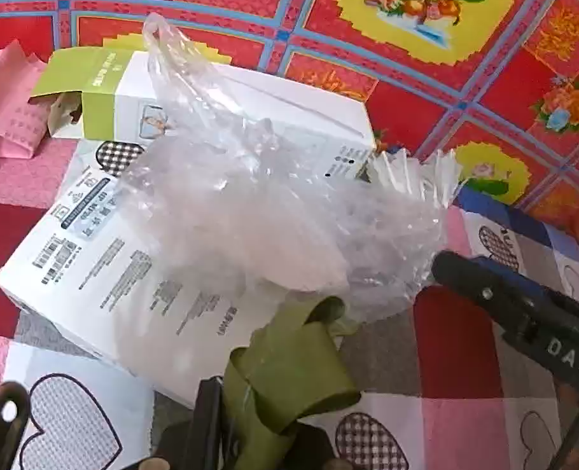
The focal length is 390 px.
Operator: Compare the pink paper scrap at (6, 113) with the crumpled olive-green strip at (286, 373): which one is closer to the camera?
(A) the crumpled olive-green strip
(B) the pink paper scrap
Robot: (A)
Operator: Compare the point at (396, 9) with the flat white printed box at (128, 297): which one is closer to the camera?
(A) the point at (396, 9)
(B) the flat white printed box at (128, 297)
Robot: (B)
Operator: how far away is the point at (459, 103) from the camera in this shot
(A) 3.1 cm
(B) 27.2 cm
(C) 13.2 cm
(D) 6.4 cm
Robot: (B)
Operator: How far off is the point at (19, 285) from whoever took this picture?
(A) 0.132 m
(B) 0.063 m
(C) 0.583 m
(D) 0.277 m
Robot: (A)
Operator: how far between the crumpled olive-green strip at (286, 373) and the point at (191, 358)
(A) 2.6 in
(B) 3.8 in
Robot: (A)
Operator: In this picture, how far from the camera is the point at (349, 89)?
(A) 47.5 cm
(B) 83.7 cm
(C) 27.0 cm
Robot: (C)
